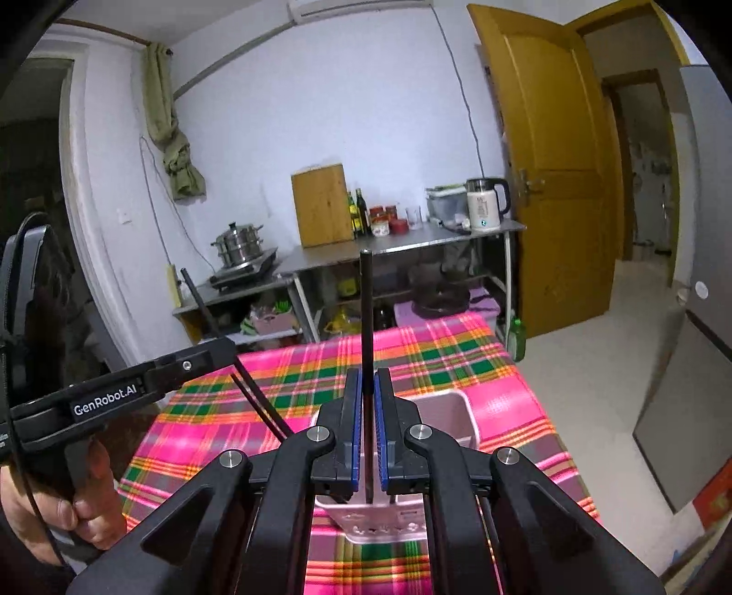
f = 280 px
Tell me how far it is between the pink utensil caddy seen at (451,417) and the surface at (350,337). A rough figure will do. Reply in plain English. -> Around 0.4 m.
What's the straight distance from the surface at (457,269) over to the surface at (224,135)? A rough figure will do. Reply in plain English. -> About 1.6 m.
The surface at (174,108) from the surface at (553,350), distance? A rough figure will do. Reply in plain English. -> Somewhere around 2.7 m.
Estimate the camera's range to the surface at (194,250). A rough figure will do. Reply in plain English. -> Depth: 1.5 m.
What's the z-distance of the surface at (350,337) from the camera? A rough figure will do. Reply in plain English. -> It's 0.7 m away.
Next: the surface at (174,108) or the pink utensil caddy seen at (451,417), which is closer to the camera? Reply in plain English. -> I'd say the pink utensil caddy seen at (451,417).
